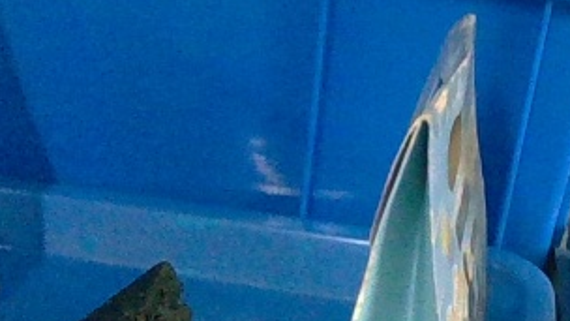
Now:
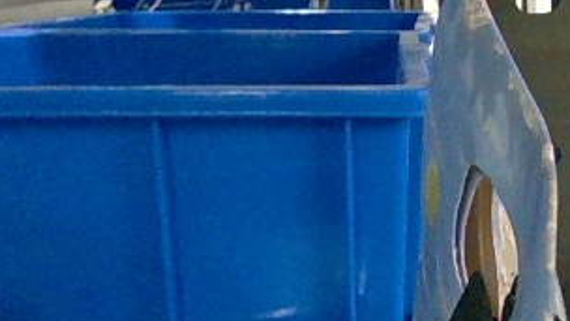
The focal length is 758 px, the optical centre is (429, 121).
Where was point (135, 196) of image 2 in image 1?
[288, 44]
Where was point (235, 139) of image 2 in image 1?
out of view
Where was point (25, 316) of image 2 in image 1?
[146, 154]
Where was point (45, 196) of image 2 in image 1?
[189, 27]
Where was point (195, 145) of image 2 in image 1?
out of view
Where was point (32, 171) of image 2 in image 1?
out of view
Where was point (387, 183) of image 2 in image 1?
out of view
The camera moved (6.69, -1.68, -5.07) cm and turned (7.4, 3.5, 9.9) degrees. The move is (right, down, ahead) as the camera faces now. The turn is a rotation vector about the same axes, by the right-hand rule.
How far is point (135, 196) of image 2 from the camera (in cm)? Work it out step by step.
In image 1: (288, 44)
Lens distortion: small
Without the rotation = (288, 44) rotated by (-7.4, -3.5, -9.9) degrees = (237, 171)
Disparity in x = 237 - 135 = 102 px
Pixels from centre = 237 - 429 = -192 px
Depth = (focal length * move right - pixels from centre * move ahead) / disparity = (758 * 6.69 - (-192) * (-5.07)) / 102 = (5071.02 - 973.44) / 102 = 4097.58 / 102 = 40.2 cm
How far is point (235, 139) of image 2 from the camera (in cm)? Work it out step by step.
In image 1: out of view, so can't triangulate
Depth ≈ 39.5 cm
